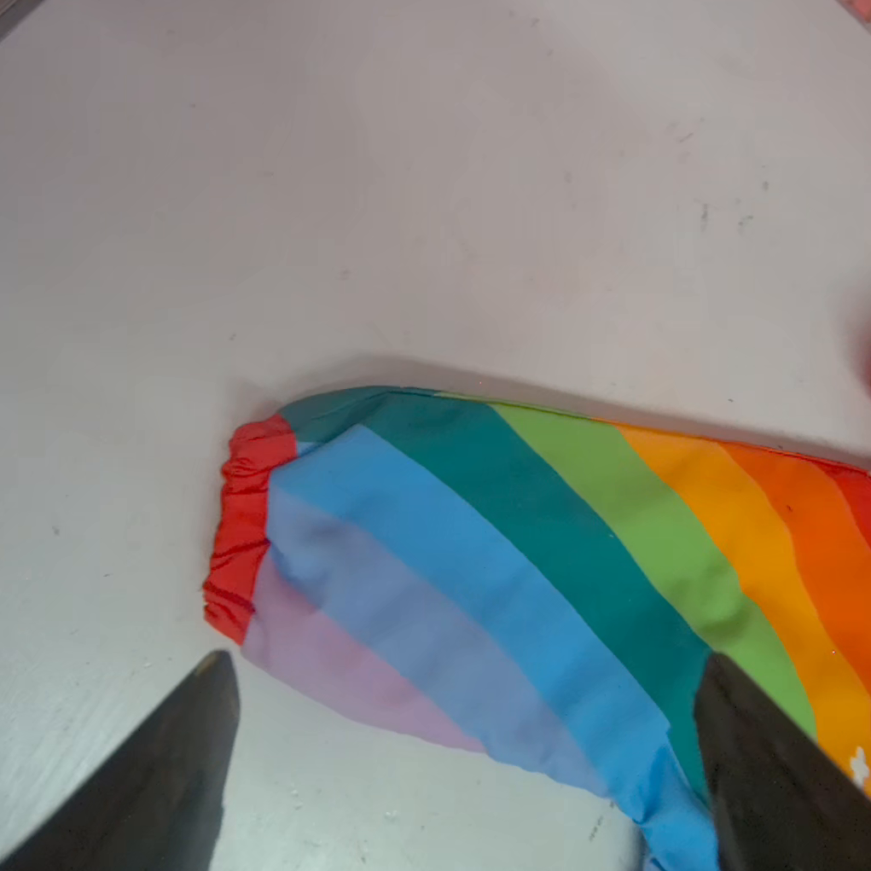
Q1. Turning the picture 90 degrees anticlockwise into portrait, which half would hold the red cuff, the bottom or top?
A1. bottom

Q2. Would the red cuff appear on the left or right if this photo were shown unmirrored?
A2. left

